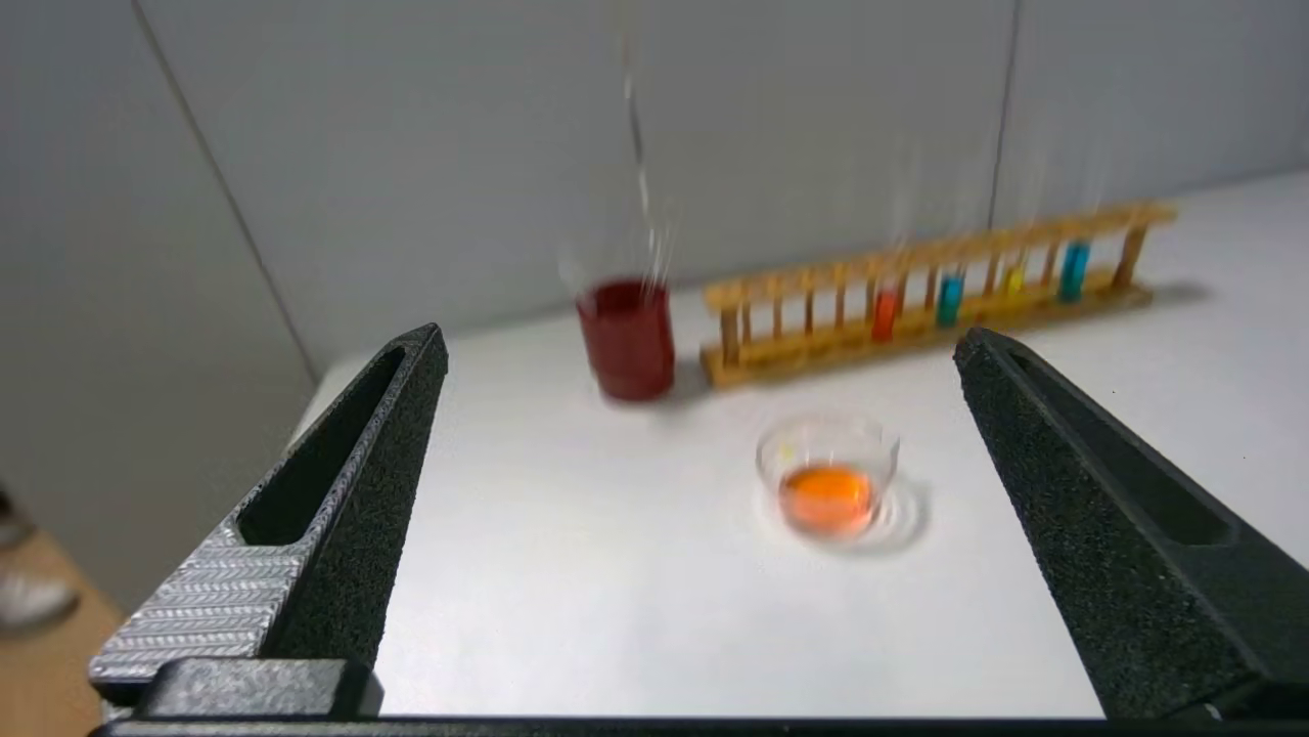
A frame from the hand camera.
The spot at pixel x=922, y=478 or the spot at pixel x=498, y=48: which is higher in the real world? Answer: the spot at pixel x=498, y=48
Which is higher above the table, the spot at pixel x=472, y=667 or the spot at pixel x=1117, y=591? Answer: the spot at pixel x=1117, y=591
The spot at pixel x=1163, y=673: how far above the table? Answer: 25 cm
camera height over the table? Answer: 33 cm
